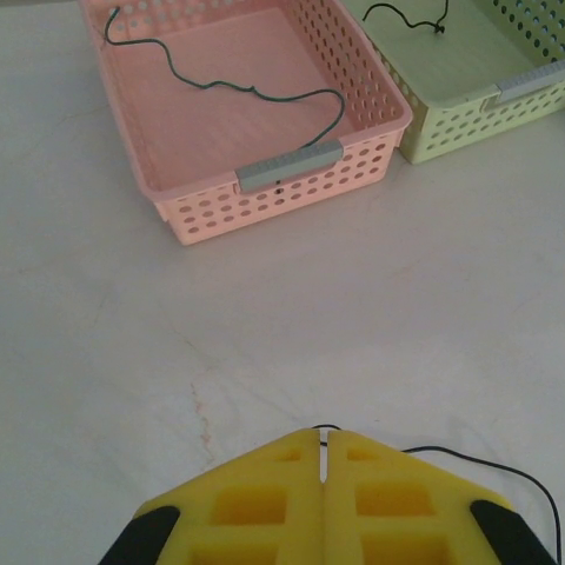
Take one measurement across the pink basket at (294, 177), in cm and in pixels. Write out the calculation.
True size ~ 21.1 cm
Edge pixels: (119, 128), (369, 44)
Apparent size = sqrt((369 - 119)**2 + (128 - 44)**2) = 264 px
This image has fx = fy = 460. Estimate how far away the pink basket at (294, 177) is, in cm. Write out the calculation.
Distance from the camera = focal length * true size / apparent size = 460 * 21.1 / 264 = 36.8 cm
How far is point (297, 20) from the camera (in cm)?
49.0
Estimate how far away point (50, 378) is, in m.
0.340
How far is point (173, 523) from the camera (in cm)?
6.1
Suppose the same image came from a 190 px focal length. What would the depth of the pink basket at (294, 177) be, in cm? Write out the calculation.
Distance from the camera = focal length * true size / apparent size = 190 * 21.1 / 264 = 15.2 cm
